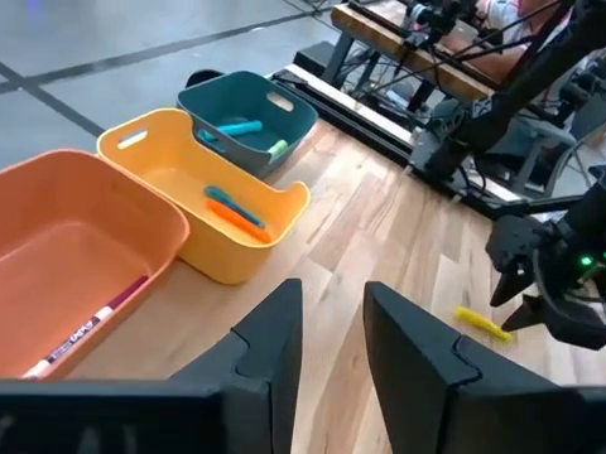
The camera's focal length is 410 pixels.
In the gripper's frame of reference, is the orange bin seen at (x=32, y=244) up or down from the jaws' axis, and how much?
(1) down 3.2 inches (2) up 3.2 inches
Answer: (1) down 3.2 inches
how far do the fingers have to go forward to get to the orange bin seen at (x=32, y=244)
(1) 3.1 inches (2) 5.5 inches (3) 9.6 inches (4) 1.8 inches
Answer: (3) 9.6 inches
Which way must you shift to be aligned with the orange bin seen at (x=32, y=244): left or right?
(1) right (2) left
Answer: (2) left
